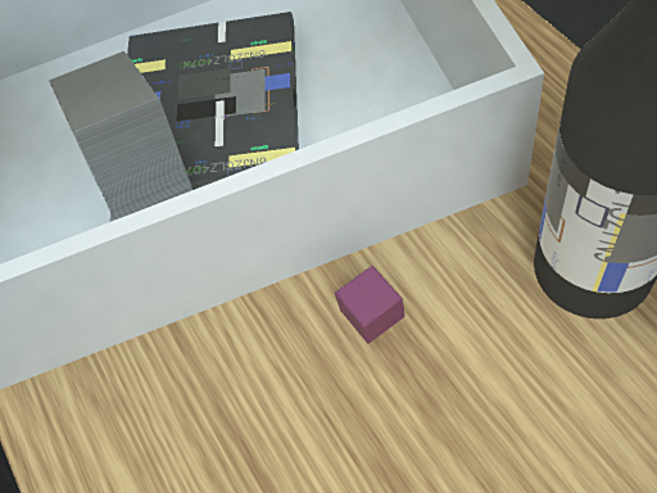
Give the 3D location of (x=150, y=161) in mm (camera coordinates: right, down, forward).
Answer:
(-118, -57, 510)

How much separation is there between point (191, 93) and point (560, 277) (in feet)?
1.061

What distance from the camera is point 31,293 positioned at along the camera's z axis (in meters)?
0.452

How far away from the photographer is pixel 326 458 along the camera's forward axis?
1.578 feet

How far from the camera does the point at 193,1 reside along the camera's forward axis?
678 mm

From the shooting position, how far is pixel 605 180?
1.213ft

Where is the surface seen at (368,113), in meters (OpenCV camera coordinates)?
(0.031, -0.103, 0.599)

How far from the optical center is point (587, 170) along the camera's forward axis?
1.228 ft

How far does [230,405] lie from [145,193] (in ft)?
0.502

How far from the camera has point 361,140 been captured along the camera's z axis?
1.456 ft

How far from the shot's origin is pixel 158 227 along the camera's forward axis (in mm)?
442

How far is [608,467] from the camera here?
45.6 cm

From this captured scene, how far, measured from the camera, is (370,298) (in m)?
0.494

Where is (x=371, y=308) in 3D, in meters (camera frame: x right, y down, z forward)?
(0.027, 0.039, 0.490)
